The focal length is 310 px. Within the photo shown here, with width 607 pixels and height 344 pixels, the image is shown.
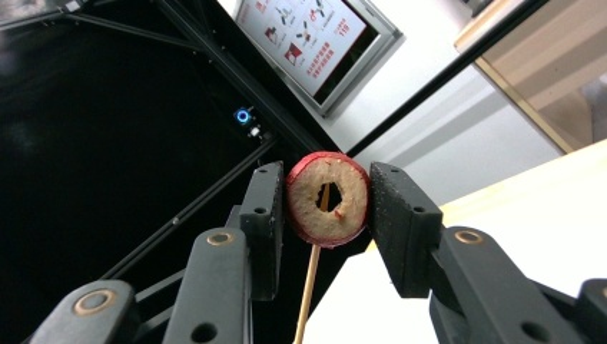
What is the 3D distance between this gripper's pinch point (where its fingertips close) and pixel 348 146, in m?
1.845

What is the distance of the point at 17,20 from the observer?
1.318 m

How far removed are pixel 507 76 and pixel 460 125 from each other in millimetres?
273

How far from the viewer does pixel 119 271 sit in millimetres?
1168

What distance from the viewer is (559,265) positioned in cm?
24.6

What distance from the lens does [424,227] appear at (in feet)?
0.235

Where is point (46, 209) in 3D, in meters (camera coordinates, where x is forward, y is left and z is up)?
(1.195, 0.993, -0.149)

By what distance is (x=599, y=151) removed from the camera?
33.2 cm

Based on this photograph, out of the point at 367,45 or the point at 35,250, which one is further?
the point at 367,45

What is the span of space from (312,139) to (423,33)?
730 millimetres

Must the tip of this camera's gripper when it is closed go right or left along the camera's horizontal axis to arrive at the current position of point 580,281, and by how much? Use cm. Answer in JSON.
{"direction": "right", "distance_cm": 19.2}

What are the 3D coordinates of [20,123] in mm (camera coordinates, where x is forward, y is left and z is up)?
(1252, 1144, 193)

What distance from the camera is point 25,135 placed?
124.5 cm

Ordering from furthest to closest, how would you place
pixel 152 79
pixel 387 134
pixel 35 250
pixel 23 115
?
pixel 387 134, pixel 152 79, pixel 23 115, pixel 35 250

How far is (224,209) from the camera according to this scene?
1.468 meters

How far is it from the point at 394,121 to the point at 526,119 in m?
0.545

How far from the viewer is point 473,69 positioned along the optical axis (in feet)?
4.260

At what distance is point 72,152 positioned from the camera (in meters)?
1.295

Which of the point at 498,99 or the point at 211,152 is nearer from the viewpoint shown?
the point at 498,99

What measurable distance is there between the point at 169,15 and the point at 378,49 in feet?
3.634

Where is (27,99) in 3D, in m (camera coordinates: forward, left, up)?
(1.291, 1.149, 0.301)

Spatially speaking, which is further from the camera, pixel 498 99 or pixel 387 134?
pixel 387 134

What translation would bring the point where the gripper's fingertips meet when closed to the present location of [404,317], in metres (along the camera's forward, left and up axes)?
(0.240, -0.107, -0.159)

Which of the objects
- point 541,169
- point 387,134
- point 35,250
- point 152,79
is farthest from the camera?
point 387,134

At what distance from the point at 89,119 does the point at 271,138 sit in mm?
844

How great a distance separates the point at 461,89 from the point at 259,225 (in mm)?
1527

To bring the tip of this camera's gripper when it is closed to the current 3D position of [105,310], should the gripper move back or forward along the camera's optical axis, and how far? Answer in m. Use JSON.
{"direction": "back", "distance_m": 0.062}
